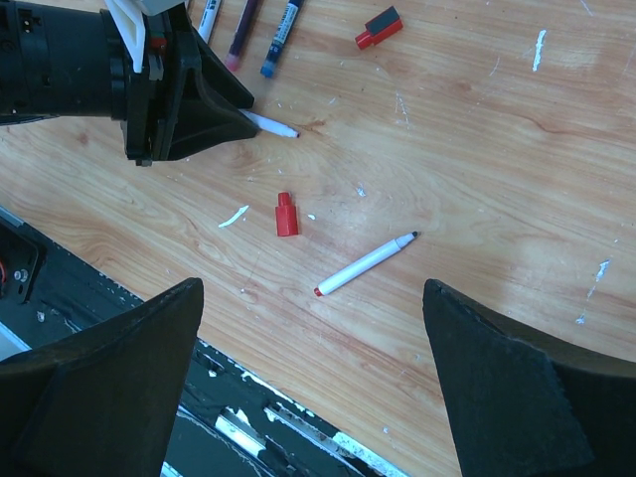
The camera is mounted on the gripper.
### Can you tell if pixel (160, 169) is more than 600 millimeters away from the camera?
No.

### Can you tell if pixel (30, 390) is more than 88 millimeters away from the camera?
No.

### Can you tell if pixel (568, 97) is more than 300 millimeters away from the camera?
No.

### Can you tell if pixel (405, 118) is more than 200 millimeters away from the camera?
Yes.

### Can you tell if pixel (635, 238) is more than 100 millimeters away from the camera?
Yes.

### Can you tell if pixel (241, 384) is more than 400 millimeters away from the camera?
No.

